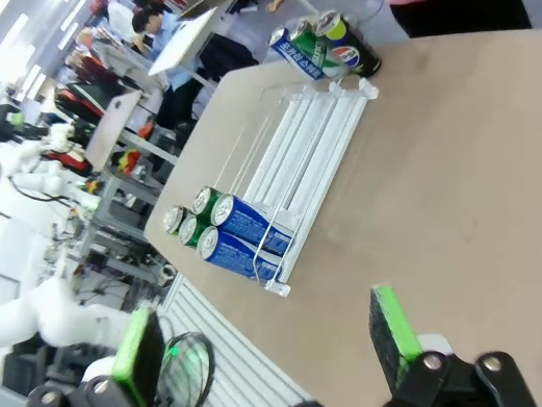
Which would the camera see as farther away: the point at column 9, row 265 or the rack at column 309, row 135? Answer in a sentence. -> Looking at the point at column 9, row 265 and the rack at column 309, row 135, the one further back is the point at column 9, row 265.
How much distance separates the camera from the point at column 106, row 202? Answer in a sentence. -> The distance between the lens and the point at column 106, row 202 is 244 centimeters.
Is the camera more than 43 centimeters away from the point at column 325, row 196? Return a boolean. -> true
